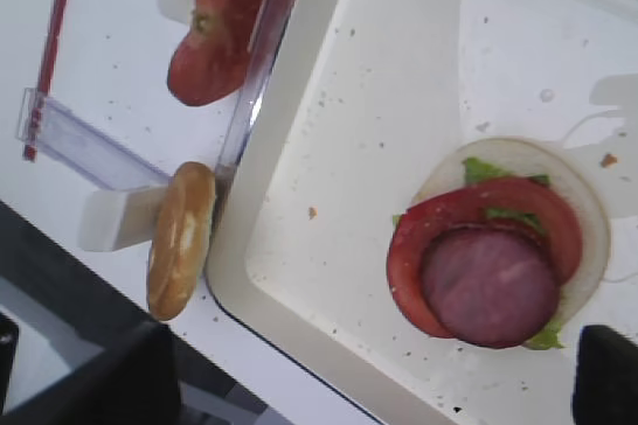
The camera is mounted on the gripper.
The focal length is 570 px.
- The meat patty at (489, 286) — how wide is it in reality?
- 6 centimeters
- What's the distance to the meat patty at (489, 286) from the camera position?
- 25 centimeters
